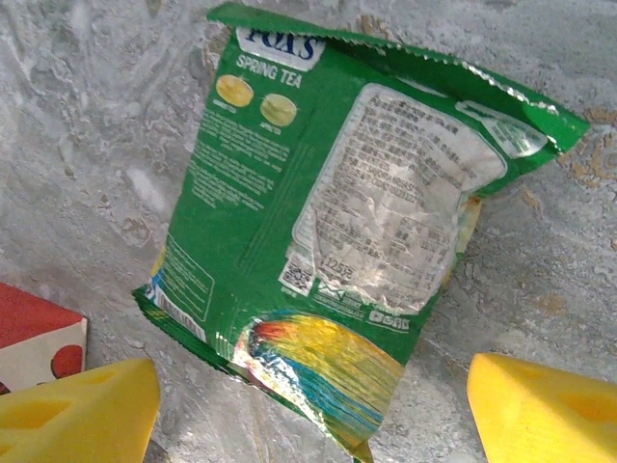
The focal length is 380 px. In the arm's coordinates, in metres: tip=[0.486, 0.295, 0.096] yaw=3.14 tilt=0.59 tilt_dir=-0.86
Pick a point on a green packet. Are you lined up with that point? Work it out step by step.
Green packet: pixel (350, 153)
Where the gripper would land: (353, 338)
Offset right in the image ≈ 0.001 m
Offset up in the image ≈ 0.060 m
Image right, in the arm's axes = (cos(yaw), sin(yaw)) = (cos(3.14), sin(3.14)) = (-1.000, 0.002)
Image up, in the arm's axes = (-sin(yaw), cos(yaw)) = (-0.002, -1.000)
Move = offset right × image right + offset up × image up = 0.001 × (-1.000, 0.002) + 0.060 × (-0.002, -1.000) = (-0.001, -0.060) m
Target = tip + move = (0.486, 0.295) + (-0.001, -0.060) = (0.485, 0.235) m
Distance to move = √((-0.001)² + (-0.060)²) = 0.060 m
Lined up (within 0.02 m)? 0.060 ≥ 0.02, so no
